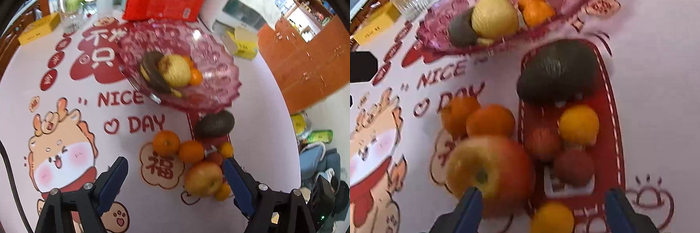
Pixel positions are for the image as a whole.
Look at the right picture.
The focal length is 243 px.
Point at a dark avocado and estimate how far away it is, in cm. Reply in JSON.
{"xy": [557, 73], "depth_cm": 20.1}
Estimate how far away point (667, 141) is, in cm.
18.7
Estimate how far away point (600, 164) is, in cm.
19.6
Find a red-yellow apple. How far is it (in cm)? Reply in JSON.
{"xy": [489, 170], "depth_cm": 16.3}
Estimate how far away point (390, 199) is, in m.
0.24
